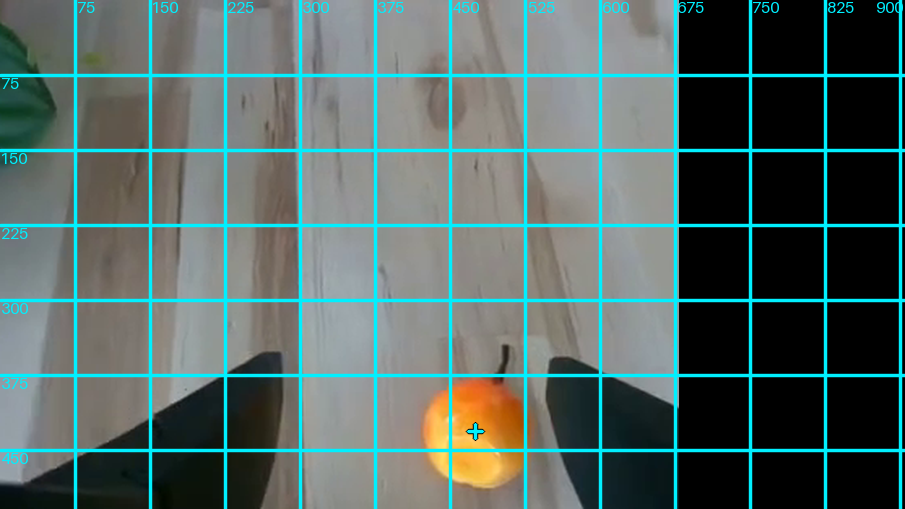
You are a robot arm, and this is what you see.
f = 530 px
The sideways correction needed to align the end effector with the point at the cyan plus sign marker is 2 cm right.
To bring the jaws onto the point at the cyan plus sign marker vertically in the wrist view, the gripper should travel 3 cm down.
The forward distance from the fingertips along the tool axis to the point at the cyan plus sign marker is 3 cm.
